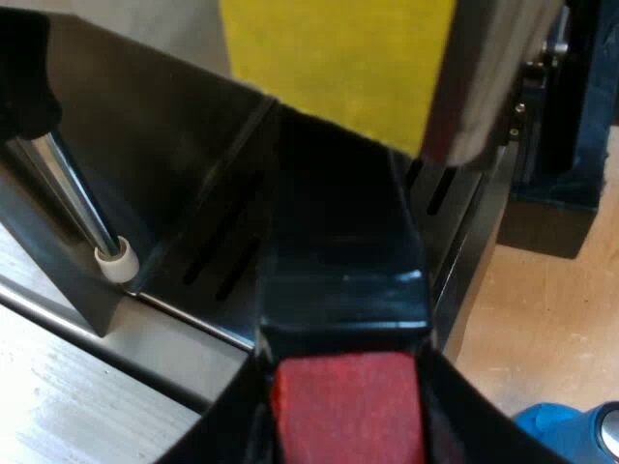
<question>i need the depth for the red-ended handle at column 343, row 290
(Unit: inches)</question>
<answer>About 3.3 inches from the camera.</answer>
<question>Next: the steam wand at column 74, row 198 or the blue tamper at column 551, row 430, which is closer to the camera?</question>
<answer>That's the steam wand.</answer>
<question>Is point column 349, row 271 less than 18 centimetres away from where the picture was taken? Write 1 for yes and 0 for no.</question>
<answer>1</answer>
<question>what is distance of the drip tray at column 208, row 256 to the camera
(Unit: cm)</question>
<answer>Depth: 25.4 centimetres.</answer>
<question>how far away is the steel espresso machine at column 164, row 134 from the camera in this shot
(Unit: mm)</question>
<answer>221 millimetres from the camera.</answer>
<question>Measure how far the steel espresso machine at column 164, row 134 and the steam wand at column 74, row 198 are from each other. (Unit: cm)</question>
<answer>Roughly 5.4 centimetres.</answer>
